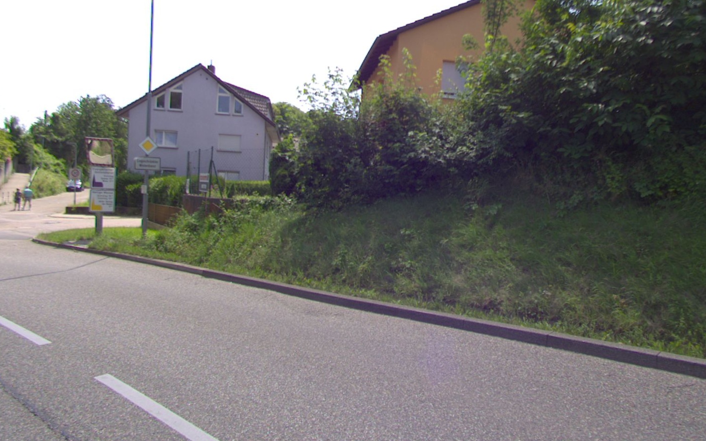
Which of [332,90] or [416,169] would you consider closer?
[416,169]

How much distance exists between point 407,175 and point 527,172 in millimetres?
2535

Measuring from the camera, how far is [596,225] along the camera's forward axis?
6.74 m

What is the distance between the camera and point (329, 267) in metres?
9.10

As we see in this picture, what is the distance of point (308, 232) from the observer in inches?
409

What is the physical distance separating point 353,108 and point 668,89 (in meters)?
6.05

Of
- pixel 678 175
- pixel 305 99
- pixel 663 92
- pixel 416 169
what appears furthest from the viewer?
pixel 305 99

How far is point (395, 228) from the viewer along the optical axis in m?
9.02

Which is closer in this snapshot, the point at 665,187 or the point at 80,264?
the point at 665,187

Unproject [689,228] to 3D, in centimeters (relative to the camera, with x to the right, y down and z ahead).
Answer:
(418, 10, 598)

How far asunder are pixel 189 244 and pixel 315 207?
276 centimetres

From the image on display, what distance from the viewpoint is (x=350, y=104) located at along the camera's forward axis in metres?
10.7

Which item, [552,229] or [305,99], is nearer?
[552,229]

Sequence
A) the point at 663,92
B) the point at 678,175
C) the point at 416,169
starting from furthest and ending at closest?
the point at 416,169 → the point at 663,92 → the point at 678,175

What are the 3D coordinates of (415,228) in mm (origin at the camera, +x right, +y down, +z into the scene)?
(1109, 128, 8670)

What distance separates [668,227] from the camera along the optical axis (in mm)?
6138

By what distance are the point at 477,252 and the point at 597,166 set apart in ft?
8.12

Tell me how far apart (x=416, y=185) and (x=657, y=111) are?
4611 mm

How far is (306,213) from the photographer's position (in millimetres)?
11081

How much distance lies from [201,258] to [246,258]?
931mm

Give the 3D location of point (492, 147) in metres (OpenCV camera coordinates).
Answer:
(2.68, -1.35, 9.33)

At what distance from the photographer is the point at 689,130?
719cm

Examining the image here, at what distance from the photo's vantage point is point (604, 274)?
20.0ft
